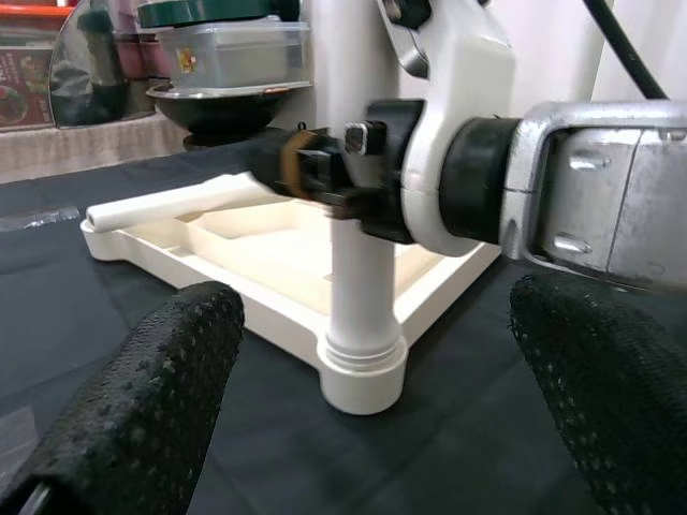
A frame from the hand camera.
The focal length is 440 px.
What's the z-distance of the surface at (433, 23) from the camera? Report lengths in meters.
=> I'd estimate 0.153 m.
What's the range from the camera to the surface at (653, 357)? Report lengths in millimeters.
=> 63 mm, roughly.
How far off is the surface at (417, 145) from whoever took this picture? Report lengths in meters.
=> Looks like 0.152 m.
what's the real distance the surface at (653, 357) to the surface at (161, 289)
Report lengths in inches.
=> I get 15.7 in.
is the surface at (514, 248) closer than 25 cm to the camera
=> Yes
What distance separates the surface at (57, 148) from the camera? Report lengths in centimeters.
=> About 102.4 cm from the camera.
